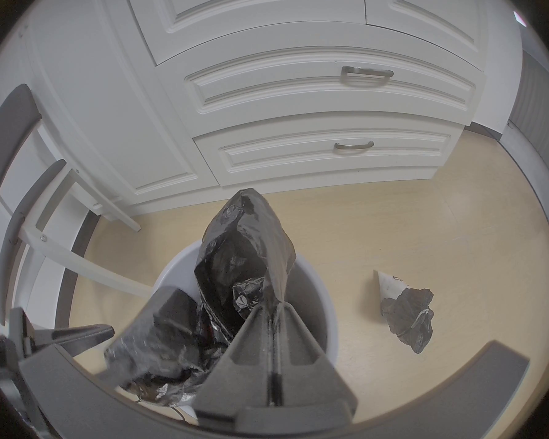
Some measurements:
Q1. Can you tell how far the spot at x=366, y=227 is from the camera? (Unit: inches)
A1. 16.7 in.

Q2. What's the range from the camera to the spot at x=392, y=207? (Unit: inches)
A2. Estimated at 17.4 in.

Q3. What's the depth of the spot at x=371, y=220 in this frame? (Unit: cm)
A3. 43.0 cm, roughly.

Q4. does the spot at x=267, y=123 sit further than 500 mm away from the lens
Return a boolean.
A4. false

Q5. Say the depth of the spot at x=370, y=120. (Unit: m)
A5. 0.306 m or so.

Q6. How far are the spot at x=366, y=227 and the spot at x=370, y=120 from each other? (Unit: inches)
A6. It's about 11.2 in.

